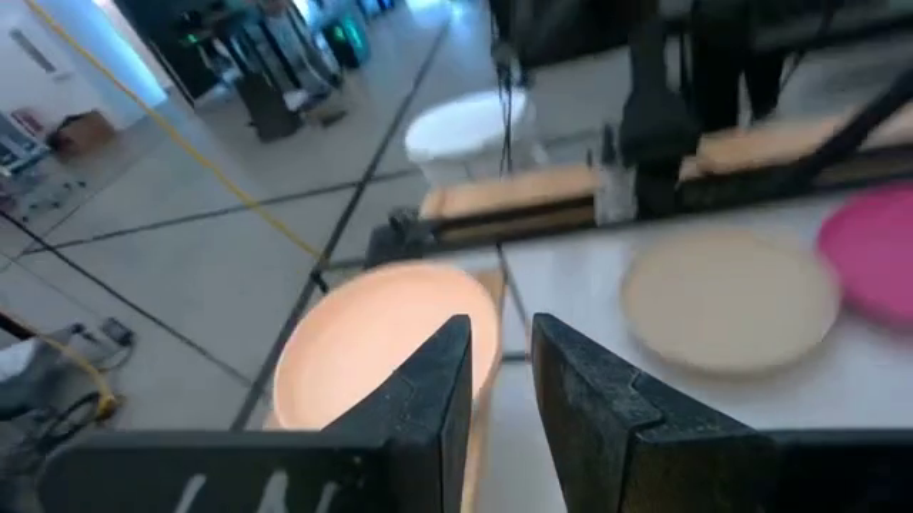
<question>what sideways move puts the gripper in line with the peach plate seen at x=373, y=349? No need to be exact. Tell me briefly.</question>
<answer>That's 3 inches to the left.</answer>
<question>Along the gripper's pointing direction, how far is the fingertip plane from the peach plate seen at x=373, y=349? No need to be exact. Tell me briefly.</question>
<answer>10 inches or so.</answer>
